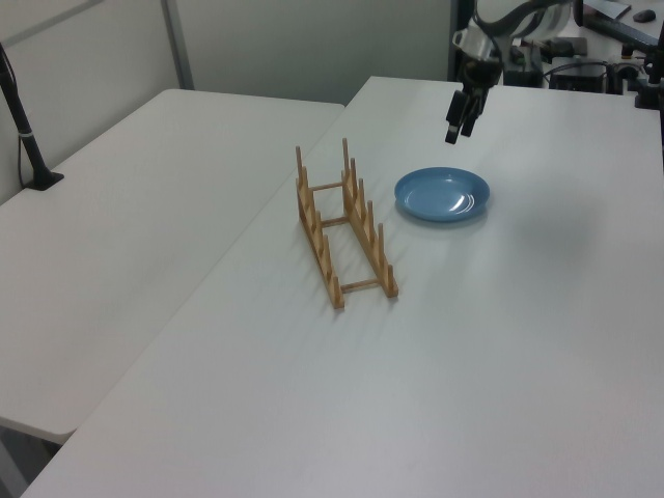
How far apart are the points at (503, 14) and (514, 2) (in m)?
0.02
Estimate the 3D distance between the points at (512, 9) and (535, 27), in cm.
7.3
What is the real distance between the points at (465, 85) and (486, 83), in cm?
3.9
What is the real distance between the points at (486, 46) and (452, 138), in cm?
18.1
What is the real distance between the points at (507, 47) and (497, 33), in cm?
13.8
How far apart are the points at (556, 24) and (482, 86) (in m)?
0.17
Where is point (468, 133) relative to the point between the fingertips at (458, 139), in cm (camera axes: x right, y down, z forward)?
2.8, -1.8, 3.0
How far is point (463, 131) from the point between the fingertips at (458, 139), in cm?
4.5
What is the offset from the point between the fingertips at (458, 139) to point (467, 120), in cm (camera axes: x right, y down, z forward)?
2.4, -4.3, 2.3
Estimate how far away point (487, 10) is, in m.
1.05
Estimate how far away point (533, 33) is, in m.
1.09
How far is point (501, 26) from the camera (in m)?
1.05
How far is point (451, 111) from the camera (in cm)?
121.5
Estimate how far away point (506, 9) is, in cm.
102.7
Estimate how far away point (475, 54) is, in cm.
118.8
